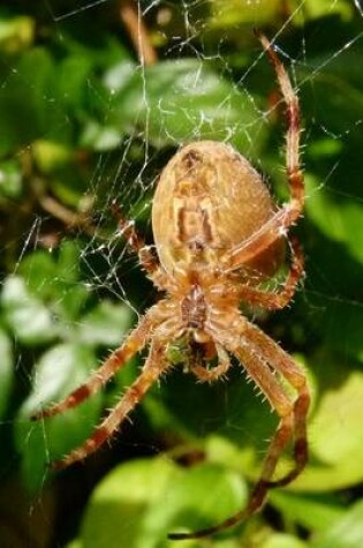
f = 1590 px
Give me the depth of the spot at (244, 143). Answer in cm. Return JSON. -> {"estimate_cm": 12.8}
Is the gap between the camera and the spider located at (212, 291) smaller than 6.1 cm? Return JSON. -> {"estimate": false}
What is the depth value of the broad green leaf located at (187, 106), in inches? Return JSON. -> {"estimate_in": 5.1}
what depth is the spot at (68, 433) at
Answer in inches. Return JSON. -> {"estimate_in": 5.0}
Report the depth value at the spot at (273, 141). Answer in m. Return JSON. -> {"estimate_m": 0.129}
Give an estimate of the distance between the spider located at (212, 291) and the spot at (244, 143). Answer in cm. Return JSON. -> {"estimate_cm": 1.5}
